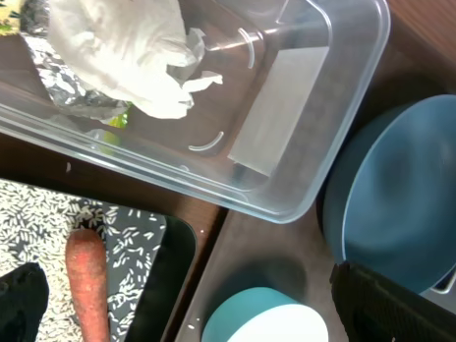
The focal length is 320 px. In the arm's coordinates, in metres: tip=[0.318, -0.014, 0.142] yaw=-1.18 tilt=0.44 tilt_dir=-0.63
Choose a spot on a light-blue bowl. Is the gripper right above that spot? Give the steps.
Light-blue bowl: pixel (411, 185)
Where the gripper would land: (108, 167)
Gap right in the image ≈ 0.324 m
Gap up in the image ≈ -0.044 m
Image right, in the arm's axes = (cos(yaw), sin(yaw)) = (cos(-1.18), sin(-1.18)) = (0.381, -0.925)
Image up, in the arm's axes = (-sin(yaw), cos(yaw)) = (0.925, 0.381)
Move = gap right × image right + gap up × image up = 0.324 × (0.381, -0.925) + (-0.044) × (0.925, 0.381) = (0.083, -0.316) m
Goal = tip + move = (0.318, -0.014) + (0.083, -0.316) = (0.401, -0.330) m
Distance to move = √(0.083² + (-0.316)²) = 0.327 m
Lined up (within 0.02 m)? 0.327 ≥ 0.02, so no
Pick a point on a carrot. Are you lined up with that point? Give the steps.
Carrot: pixel (85, 253)
Where the gripper would land: (108, 167)
Gap right in the image ≈ -0.021 m
Gap up in the image ≈ -0.050 m
Image right, in the arm's axes = (cos(yaw), sin(yaw)) = (cos(-1.18), sin(-1.18)) = (0.381, -0.925)
Image up, in the arm's axes = (-sin(yaw), cos(yaw)) = (0.925, 0.381)
Move = gap right × image right + gap up × image up = -0.021 × (0.381, -0.925) + (-0.050) × (0.925, 0.381) = (-0.054, 0.000) m
Goal = tip + move = (0.318, -0.014) + (-0.054, 0.000) = (0.264, -0.014) m
Distance to move = √((-0.054)² + 0.000²) = 0.054 m
Lined up (within 0.02 m)? 0.054 ≥ 0.02, so no
